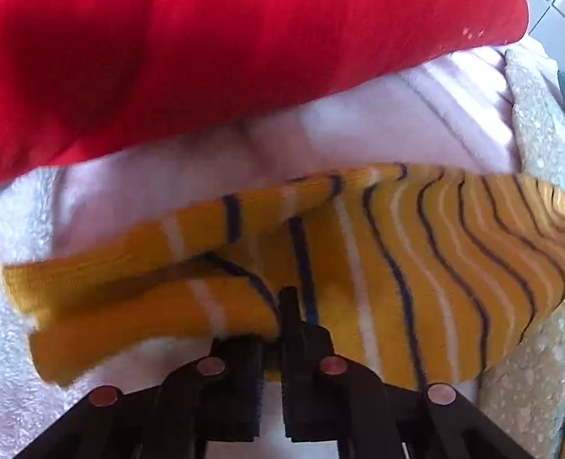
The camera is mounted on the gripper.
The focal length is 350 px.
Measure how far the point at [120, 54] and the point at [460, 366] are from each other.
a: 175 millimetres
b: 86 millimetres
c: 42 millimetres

a: 175 millimetres

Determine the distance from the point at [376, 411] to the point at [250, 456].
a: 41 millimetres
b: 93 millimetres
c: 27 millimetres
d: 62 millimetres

d: 62 millimetres

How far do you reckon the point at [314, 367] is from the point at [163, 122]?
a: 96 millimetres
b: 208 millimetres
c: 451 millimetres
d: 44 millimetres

a: 96 millimetres

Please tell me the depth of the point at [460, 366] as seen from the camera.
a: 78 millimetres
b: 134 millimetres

b: 134 millimetres

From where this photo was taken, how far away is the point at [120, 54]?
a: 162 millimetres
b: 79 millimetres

b: 79 millimetres

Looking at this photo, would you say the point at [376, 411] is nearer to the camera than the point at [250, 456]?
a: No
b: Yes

b: Yes

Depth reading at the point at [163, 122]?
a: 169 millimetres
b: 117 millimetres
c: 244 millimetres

b: 117 millimetres

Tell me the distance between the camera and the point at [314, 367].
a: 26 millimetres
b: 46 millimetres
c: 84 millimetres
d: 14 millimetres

c: 84 millimetres

